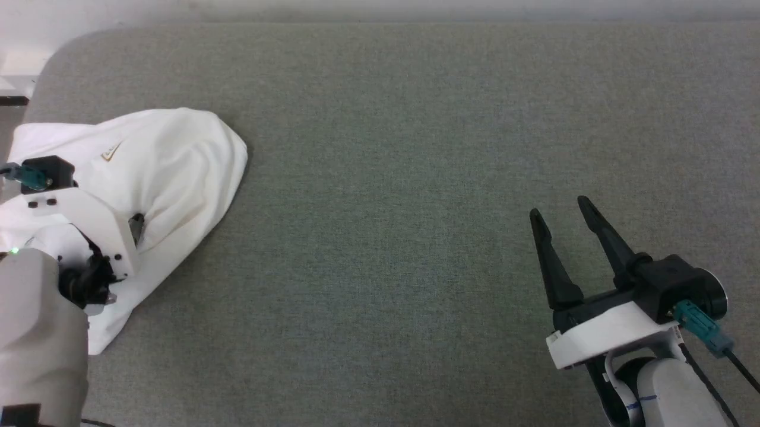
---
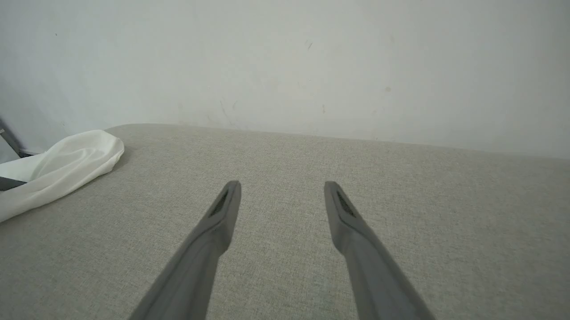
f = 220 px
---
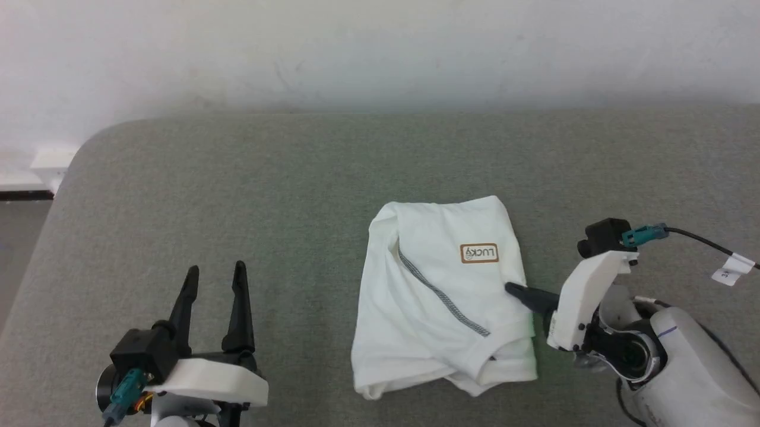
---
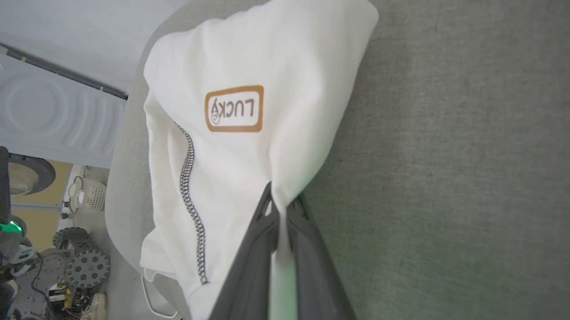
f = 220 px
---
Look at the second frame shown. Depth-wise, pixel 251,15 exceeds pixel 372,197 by 19.1 cm.
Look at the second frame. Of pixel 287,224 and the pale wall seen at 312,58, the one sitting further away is the pale wall seen at 312,58.
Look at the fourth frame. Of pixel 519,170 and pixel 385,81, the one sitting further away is pixel 385,81.
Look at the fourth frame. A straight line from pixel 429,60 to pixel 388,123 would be 4.3 cm long.
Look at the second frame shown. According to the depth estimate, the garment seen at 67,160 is 30.7 cm from the camera.
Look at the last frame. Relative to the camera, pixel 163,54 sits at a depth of 15.9 cm.
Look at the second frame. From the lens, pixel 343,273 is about 16.6 cm away.
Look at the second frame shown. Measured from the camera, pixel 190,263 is 6.5 cm away.
